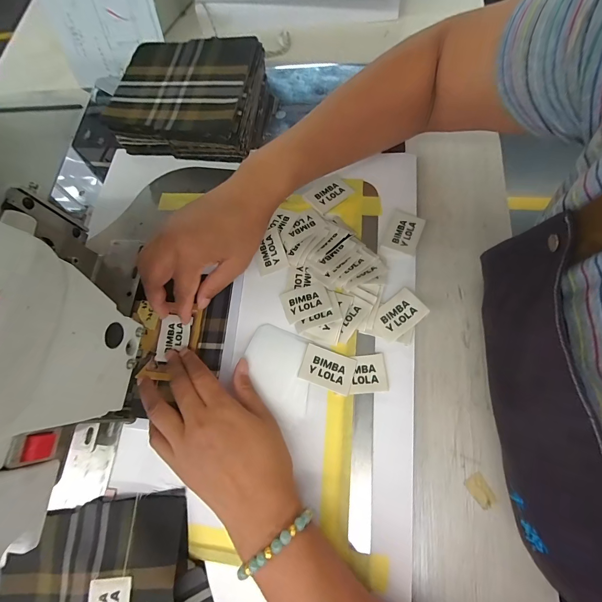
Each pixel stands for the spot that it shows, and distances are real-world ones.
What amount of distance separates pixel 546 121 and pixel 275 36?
40.2cm

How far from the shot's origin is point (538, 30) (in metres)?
0.201

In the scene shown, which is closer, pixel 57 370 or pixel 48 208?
pixel 57 370

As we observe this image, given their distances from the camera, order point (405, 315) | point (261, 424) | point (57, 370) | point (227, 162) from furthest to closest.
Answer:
point (227, 162)
point (405, 315)
point (261, 424)
point (57, 370)

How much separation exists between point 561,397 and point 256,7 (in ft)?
1.980

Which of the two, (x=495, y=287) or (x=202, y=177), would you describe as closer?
(x=495, y=287)

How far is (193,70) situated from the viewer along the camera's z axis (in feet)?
1.210

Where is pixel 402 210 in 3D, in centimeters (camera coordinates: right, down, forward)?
(11.1, -9.9, 32.7)

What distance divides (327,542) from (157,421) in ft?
0.532

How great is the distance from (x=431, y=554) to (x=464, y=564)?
0.093ft

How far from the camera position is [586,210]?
0.190 m

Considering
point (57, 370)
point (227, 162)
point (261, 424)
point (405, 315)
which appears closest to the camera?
point (57, 370)

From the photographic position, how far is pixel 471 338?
297 mm

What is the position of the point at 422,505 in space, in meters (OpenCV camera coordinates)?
(0.103, 0.174, 0.254)

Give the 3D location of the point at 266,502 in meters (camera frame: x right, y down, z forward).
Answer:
(-0.025, 0.147, 0.218)

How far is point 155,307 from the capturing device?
29.3cm

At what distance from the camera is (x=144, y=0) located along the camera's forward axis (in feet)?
1.317

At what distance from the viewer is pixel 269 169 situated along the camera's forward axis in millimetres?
261

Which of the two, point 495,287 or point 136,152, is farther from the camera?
point 136,152

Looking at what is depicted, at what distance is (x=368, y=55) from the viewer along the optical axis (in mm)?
459

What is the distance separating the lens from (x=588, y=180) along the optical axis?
18.9 centimetres

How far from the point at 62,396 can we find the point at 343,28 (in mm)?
561

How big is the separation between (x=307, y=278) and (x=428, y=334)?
0.136 m
